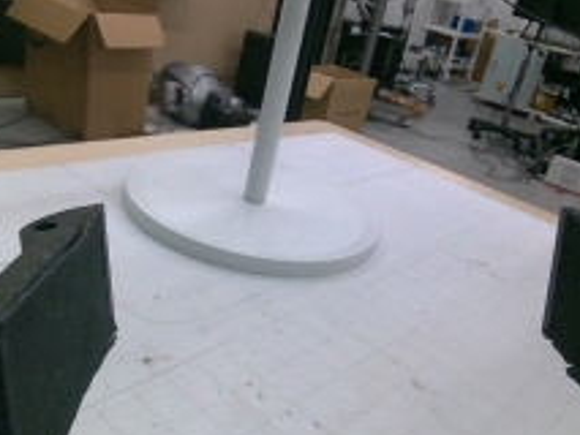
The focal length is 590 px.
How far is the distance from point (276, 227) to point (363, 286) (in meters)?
0.079

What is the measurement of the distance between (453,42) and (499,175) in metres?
2.274

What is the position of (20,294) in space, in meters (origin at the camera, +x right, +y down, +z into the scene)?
(-0.031, 0.009, 0.067)

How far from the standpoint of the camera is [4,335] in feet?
0.205

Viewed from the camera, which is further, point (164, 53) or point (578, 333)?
point (164, 53)

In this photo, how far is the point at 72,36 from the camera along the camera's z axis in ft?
6.903

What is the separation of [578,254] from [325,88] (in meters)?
2.638

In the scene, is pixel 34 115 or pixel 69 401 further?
pixel 34 115

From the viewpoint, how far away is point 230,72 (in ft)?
10.989

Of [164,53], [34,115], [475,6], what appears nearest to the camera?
[34,115]

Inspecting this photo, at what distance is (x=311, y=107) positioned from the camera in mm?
2722

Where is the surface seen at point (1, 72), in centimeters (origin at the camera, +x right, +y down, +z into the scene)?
(-118.4, -59.9, 236.3)

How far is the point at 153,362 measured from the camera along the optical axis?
29.0 centimetres

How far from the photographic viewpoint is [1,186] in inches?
16.84

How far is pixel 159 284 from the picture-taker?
35.6 cm

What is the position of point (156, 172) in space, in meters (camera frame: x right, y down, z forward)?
(-0.111, -0.037, 0.487)

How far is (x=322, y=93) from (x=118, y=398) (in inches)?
98.55

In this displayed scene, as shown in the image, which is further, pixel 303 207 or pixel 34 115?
pixel 34 115

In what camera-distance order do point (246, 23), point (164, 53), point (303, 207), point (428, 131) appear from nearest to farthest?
point (303, 207) → point (164, 53) → point (246, 23) → point (428, 131)

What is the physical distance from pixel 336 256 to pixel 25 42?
2.350 metres

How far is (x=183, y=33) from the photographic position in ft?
9.703

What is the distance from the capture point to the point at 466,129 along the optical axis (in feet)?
12.955

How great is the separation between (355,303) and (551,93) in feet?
12.956
